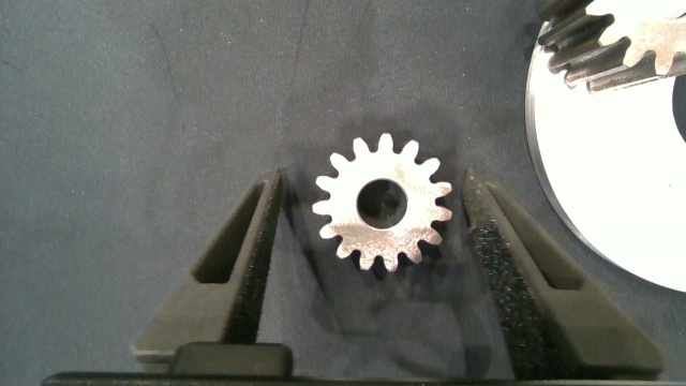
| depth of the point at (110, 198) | 5.4 in |
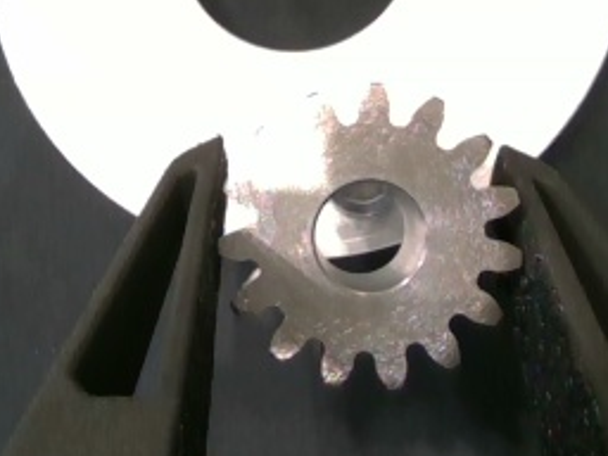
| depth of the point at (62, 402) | 2.9 in |
